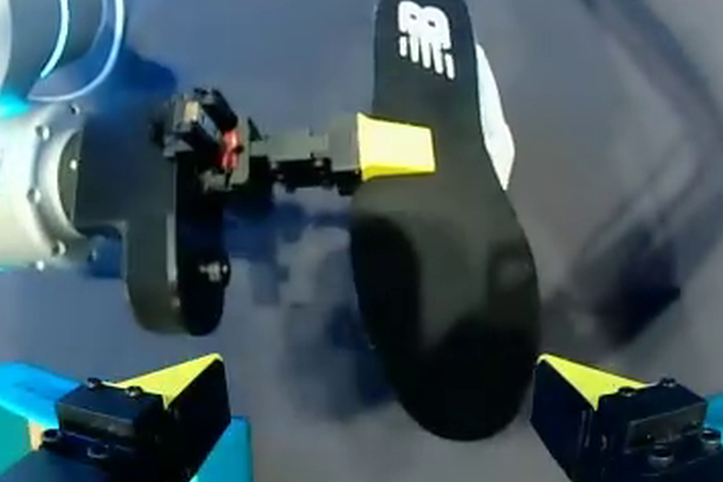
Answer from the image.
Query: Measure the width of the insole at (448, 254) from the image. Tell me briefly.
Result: Probably around 3.1 inches.
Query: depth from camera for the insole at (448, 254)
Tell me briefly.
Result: Approximately 7.9 inches.
